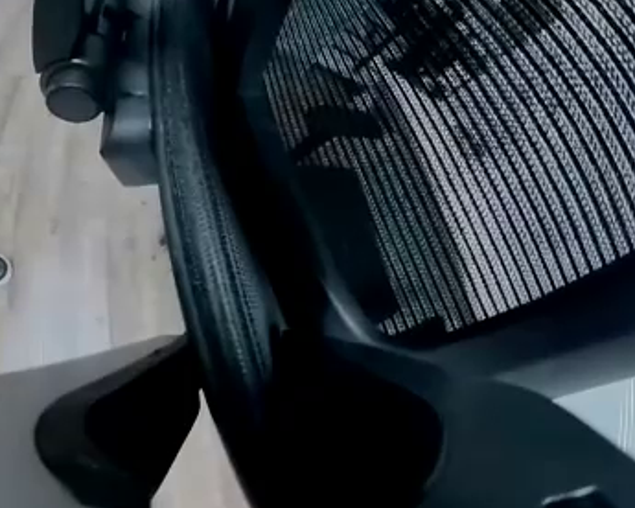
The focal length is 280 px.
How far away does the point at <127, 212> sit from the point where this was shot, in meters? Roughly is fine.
The estimated depth of the point at <127, 212> from the camera is 0.80 m.
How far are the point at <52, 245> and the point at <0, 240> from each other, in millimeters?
Taking depth into account, the point at <52, 245> and the point at <0, 240> are 167 mm apart.
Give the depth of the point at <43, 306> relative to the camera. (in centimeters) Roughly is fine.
The range from the camera to the point at <43, 306> is 57 cm.
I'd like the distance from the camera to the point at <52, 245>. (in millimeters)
From the viewpoint of this photo, the point at <52, 245> is 607 mm away.
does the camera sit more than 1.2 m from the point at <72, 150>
No.
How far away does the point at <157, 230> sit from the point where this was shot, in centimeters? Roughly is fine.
The point at <157, 230> lies at roughly 87 cm from the camera.
